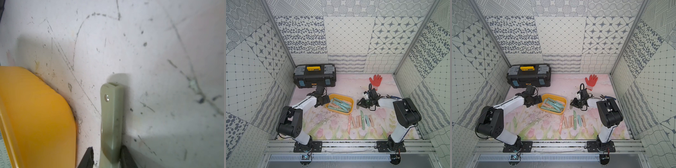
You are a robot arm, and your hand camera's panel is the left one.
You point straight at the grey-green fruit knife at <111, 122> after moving 4 mm right and 30 mm up.
